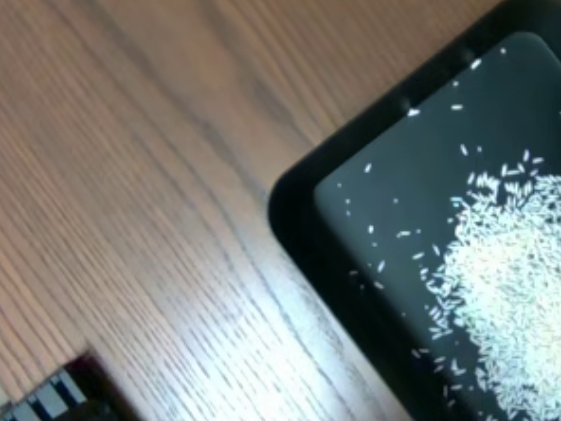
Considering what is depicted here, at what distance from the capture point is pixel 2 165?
0.419 meters

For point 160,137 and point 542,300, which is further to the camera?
point 160,137

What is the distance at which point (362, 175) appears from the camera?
1.155 ft

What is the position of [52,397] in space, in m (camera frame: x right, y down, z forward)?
(-0.137, 0.114, 0.400)

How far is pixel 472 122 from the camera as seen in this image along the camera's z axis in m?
0.333

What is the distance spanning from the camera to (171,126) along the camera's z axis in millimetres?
385

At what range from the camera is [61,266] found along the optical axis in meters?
0.411

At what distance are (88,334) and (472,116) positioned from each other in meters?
0.271

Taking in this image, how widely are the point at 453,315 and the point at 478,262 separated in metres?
0.034

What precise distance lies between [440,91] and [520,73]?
45mm

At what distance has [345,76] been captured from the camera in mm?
354

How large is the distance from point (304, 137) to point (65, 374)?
0.673 feet

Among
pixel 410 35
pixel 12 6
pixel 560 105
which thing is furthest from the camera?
pixel 12 6

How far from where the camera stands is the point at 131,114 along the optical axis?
39.2cm

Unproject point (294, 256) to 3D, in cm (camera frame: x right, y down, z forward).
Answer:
(0.9, 2.7, 35.5)

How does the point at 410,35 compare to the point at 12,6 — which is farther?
the point at 12,6

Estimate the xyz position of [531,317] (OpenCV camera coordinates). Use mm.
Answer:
(141, 60, 329)

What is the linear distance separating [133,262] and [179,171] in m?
0.064

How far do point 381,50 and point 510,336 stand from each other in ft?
0.586

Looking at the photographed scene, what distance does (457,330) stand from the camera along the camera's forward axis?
13.43 inches

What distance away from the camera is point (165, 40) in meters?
0.384

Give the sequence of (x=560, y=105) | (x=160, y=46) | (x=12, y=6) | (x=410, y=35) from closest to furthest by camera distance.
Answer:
(x=560, y=105)
(x=410, y=35)
(x=160, y=46)
(x=12, y=6)

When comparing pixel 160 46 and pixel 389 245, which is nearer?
pixel 389 245
